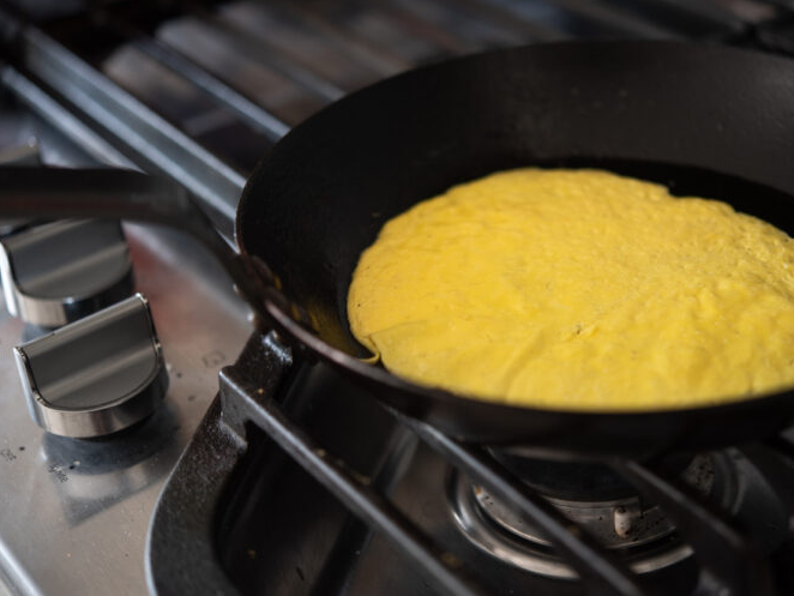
Q1. Calculate the distance from the silver knob at pixel 95,372 to the gas burner at pixel 593,516.
A1. 0.180 m

Q2. what is distance of the gas burner to the camera
A2. 0.504 m

Q3. Where along the depth axis is point 689,343, counting from the camera?
A3. 0.510 m

Q4. Quick check: how far is the yellow omelette at pixel 596,298 from point 360,164?
A4. 0.118 m

Q5. What distance is there between point 238,437 and point 689,343?
A5. 0.154 m

